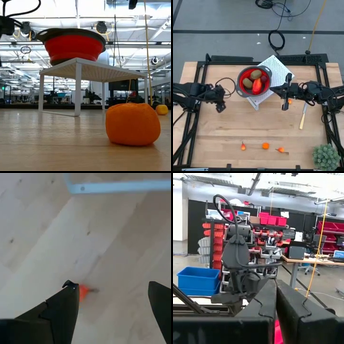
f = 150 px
[INFO] forward reach from fingertips to the tiny orange fruit near <83, 291>: 9.4 centimetres
[INFO] the tiny orange fruit near <83, 291> left-right offset from the gripper axis: Left 3.2 centimetres
[INFO] Vertical TCP aim correction toward the tiny orange fruit near <83, 291> (wrist cam): Down
